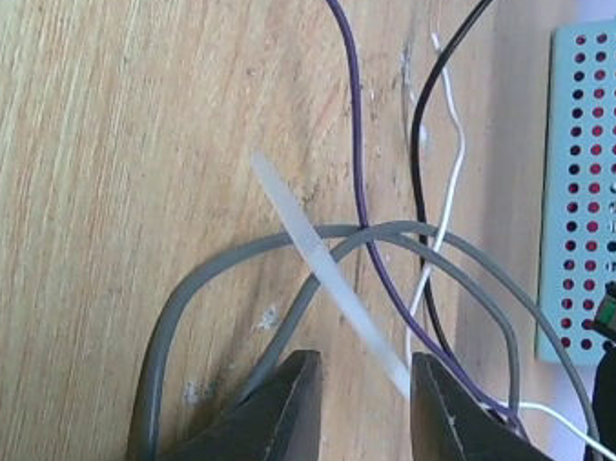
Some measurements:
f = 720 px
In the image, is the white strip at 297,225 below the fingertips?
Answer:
No.
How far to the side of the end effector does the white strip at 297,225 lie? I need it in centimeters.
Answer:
Left: 1.3 centimeters.
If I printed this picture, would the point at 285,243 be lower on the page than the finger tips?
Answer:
No.
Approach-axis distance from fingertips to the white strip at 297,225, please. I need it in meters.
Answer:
About 0.029 meters.
